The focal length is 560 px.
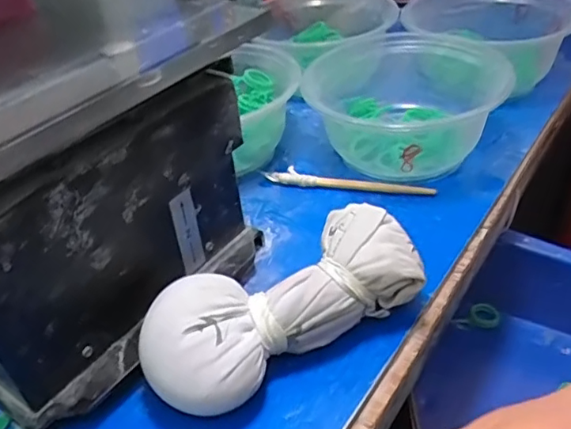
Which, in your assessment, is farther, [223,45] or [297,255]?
[297,255]

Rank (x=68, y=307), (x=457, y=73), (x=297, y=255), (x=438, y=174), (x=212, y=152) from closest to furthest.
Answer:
1. (x=68, y=307)
2. (x=212, y=152)
3. (x=297, y=255)
4. (x=438, y=174)
5. (x=457, y=73)

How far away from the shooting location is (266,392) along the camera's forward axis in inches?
10.29

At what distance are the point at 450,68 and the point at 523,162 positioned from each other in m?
0.088

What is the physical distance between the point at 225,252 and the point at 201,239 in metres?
0.023

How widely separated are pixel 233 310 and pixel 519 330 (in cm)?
28.1

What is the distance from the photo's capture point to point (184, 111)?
0.259 m

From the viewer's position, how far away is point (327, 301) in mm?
257

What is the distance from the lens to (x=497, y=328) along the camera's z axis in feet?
1.448

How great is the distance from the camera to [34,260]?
0.216m

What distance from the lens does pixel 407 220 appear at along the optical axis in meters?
0.349

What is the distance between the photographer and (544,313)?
17.08 inches

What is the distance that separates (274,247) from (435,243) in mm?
97

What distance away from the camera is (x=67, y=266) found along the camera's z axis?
0.232 m

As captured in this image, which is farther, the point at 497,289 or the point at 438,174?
the point at 497,289

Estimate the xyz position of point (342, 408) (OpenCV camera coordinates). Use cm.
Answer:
(2.6, 8.9, 25.6)

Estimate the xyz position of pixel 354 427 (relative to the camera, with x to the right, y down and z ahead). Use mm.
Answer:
(31, 95, 248)

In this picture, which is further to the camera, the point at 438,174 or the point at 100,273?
the point at 438,174

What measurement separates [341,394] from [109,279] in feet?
0.394

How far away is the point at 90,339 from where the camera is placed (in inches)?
10.23

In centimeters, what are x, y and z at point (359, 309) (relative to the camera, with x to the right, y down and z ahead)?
(3.6, 4.6, 26.8)

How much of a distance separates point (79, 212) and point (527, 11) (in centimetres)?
44.1

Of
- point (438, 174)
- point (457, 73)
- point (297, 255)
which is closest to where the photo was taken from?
point (297, 255)
